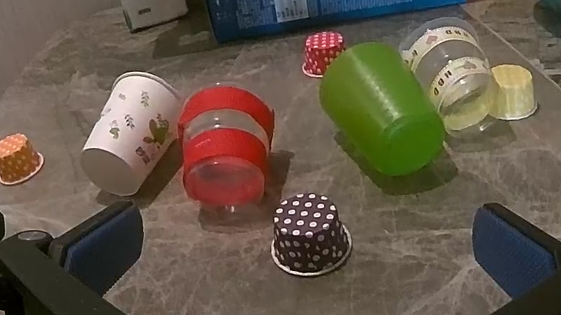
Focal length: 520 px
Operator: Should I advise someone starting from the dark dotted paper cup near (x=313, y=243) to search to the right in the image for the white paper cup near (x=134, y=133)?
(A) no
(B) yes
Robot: A
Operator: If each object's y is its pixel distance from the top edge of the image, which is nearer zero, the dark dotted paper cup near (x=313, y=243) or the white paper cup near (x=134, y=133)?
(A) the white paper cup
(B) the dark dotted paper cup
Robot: A
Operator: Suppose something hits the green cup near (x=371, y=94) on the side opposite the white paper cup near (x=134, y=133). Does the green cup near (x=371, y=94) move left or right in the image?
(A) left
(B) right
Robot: A
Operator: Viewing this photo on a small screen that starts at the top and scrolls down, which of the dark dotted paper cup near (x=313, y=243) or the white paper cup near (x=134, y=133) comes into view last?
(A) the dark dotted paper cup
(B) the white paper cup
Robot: A
